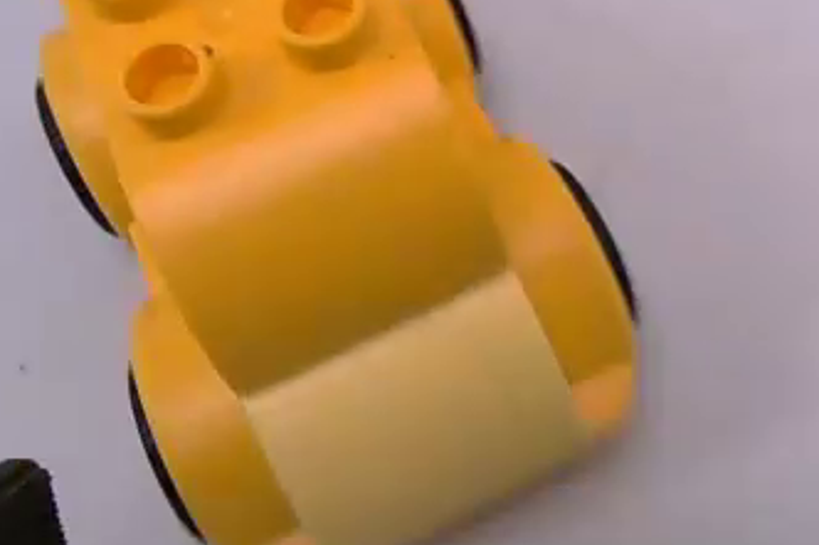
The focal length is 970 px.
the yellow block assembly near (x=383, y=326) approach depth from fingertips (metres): 0.013
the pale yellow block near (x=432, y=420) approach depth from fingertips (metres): 0.010
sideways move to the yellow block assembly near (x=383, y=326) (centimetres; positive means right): -1.5
